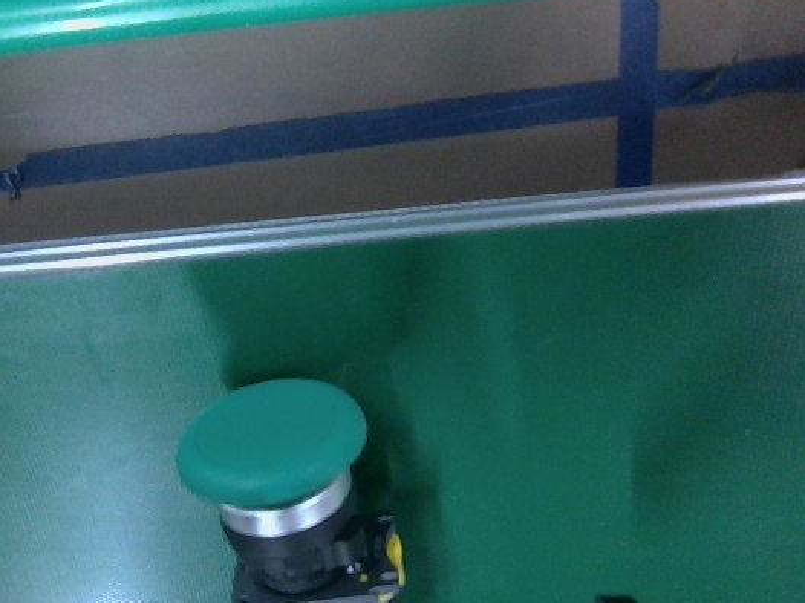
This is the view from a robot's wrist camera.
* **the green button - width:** 3.9 centimeters
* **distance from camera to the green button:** 14.3 centimeters
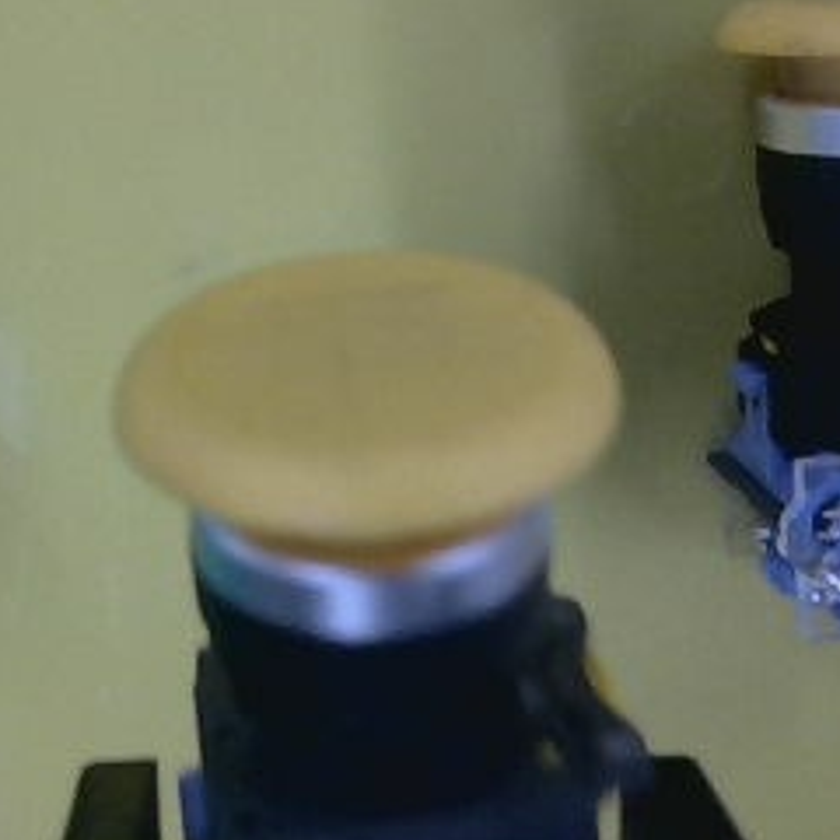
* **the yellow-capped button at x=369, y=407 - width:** 4.2 centimeters
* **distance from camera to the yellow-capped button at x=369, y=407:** 13.2 centimeters
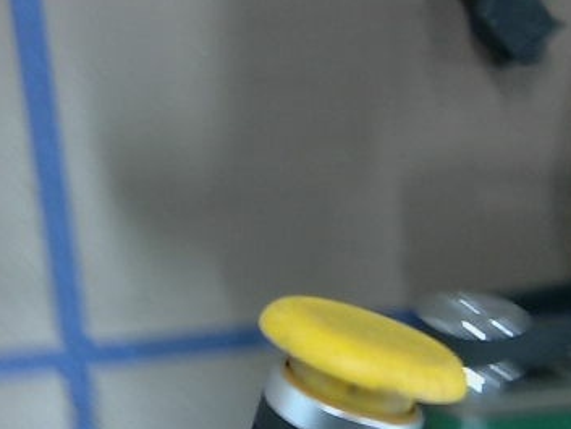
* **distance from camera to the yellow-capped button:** 13.4 centimeters
